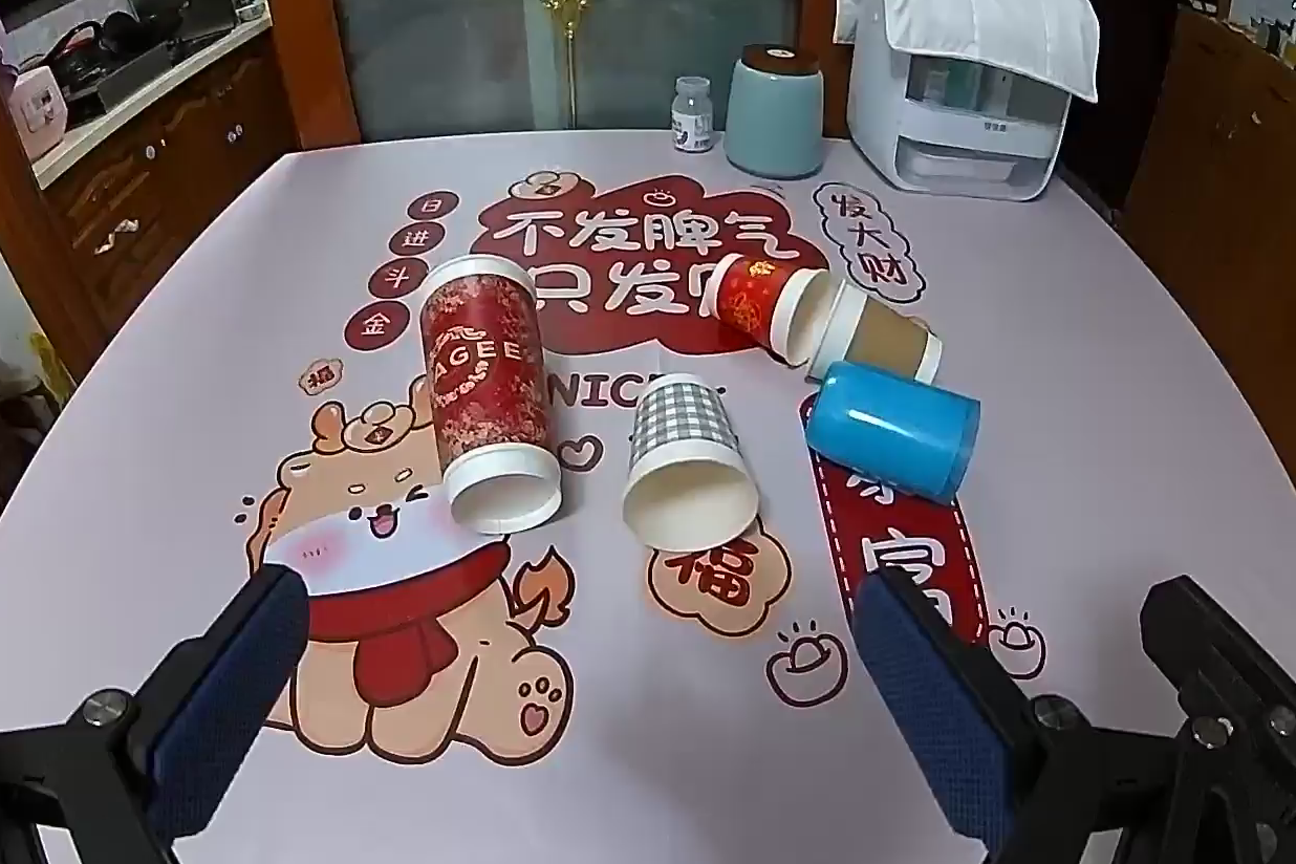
From where the camera stands, is the brown sleeved cup at pixel (878,340) or the cloth at pixel (976,7) closer?
[A] the brown sleeved cup
[B] the cloth
[A] the brown sleeved cup
I'd like to know the width of the tall red cup at pixel (487,387).
[A] 19.1 cm
[B] 6.8 cm
[C] 9.6 cm
[D] 13.6 cm
[B] 6.8 cm
I'd like to know the width of the grey checked cup at pixel (686,460).
[A] 13.9 cm
[B] 6.3 cm
[C] 67.1 cm
[D] 30.6 cm
[B] 6.3 cm
Which of the printed tablecloth at pixel (579,833) and the grey checked cup at pixel (686,460) is at the greater distance from the camera?
[A] the printed tablecloth
[B] the grey checked cup
[B] the grey checked cup
Quick one: the small white bottle at pixel (691,114) or the blue cup at pixel (893,426), which is farther out from the camera?
[A] the small white bottle
[B] the blue cup
[A] the small white bottle
